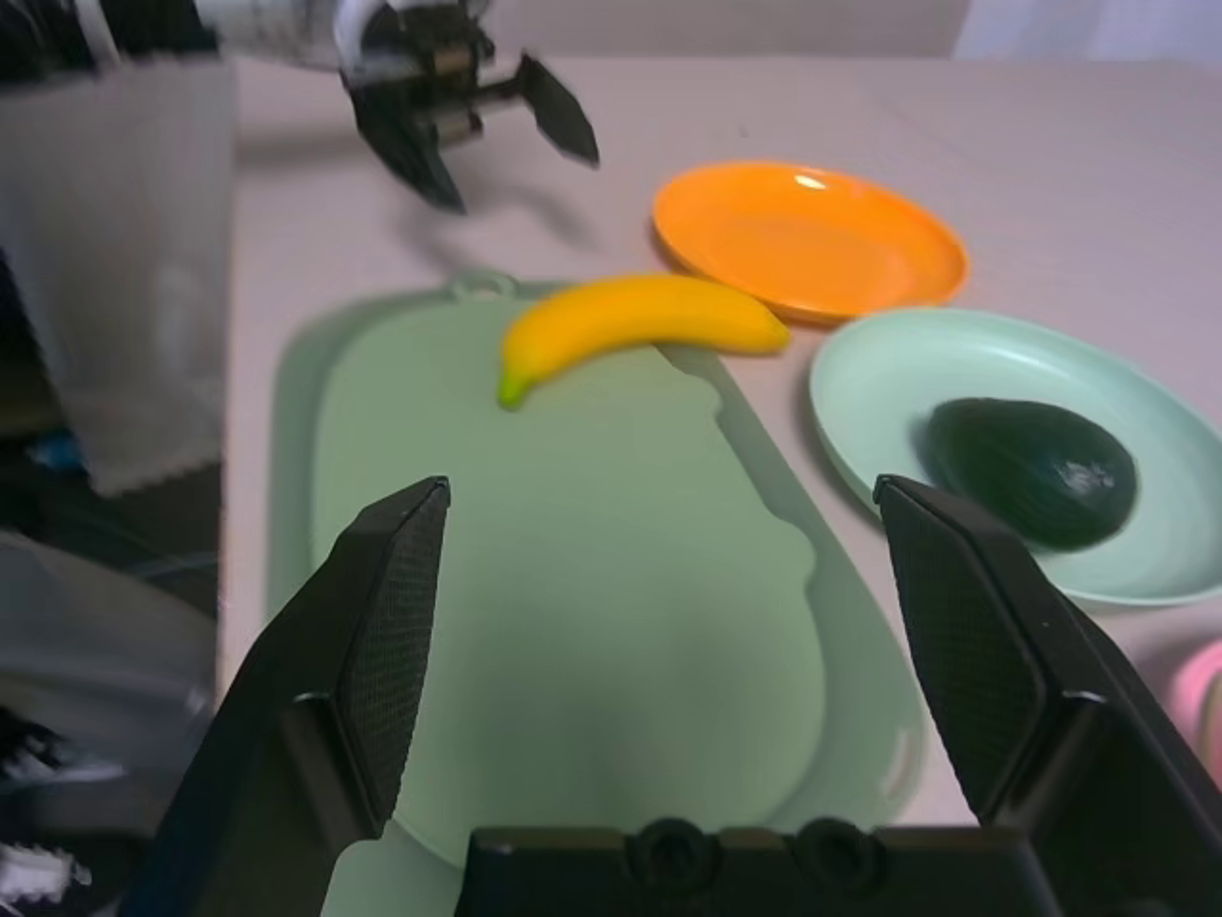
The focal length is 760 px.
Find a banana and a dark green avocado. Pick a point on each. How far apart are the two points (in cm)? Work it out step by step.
Banana: at (617, 314), depth: about 37.0 cm
Dark green avocado: at (1045, 469), depth: about 28.1 cm
Gap across the image: about 17.6 cm
Depth gap = 37.0 - 28.1 = 8.9 cm
Distance = sqrt(gap across the image^2 + depth gap^2) = sqrt(17.6^2 + 8.9^2) = 19.7 cm
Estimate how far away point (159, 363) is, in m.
1.10
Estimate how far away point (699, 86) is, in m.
0.71
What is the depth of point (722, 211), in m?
0.51
